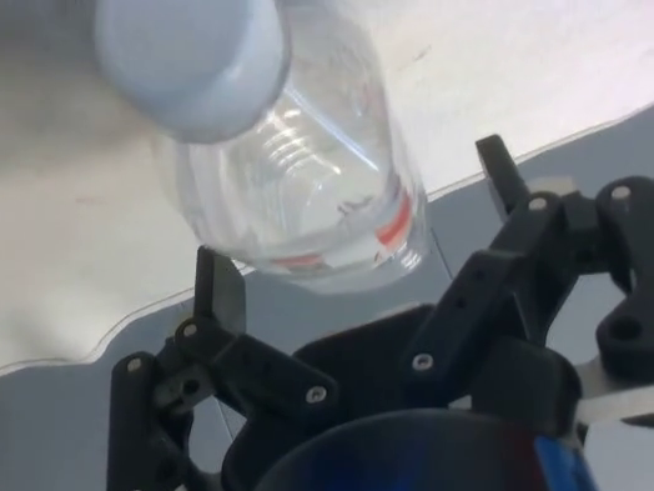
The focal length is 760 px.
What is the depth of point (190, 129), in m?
0.143
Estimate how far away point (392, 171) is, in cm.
19.1
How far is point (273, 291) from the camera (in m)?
1.155
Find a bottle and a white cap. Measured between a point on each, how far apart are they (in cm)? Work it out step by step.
Bottle: at (311, 196), depth: about 18.2 cm
White cap: at (200, 65), depth: about 13.1 cm
Offset across the image: about 2.7 cm
Depth offset = 18.2 - 13.1 = 5.1 cm
Distance = sqrt(offset across the image^2 + depth offset^2) = sqrt(2.7^2 + 5.1^2) = 5.8 cm
